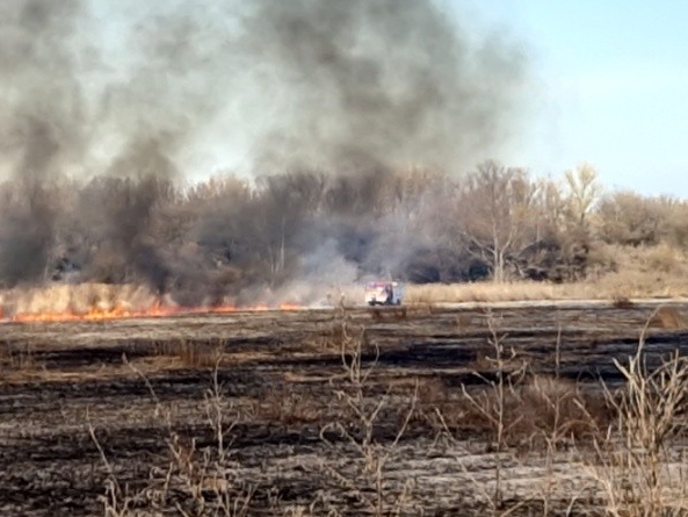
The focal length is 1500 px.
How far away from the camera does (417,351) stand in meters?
37.9

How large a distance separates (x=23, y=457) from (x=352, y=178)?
56902 mm

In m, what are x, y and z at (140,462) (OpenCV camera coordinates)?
(-2.55, 2.58, 18.76)

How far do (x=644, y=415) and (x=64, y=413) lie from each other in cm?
2069

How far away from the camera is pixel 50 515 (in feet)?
49.6

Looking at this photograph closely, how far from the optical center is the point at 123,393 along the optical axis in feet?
93.0

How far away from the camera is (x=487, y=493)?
53.7 ft

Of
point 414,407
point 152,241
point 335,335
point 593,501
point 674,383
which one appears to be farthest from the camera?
point 152,241

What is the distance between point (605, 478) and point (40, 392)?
24.1 m

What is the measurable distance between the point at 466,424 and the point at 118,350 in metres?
19.9

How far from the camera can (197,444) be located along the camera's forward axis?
20651mm

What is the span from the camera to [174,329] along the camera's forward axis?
2049 inches

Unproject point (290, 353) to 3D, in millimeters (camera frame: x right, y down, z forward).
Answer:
(-1395, 2459, 38934)

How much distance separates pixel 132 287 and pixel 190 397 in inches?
1688

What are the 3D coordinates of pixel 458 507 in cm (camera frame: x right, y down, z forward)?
(114, 253, 1566)

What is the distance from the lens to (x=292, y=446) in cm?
2064

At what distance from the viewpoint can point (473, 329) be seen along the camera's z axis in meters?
46.6

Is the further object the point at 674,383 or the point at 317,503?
the point at 317,503

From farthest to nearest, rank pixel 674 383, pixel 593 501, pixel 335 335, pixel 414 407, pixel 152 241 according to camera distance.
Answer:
pixel 152 241 > pixel 335 335 > pixel 414 407 > pixel 593 501 > pixel 674 383

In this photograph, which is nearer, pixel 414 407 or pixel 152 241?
pixel 414 407

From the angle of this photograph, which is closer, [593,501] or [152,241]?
[593,501]

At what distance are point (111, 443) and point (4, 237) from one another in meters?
52.9

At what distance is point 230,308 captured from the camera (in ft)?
234
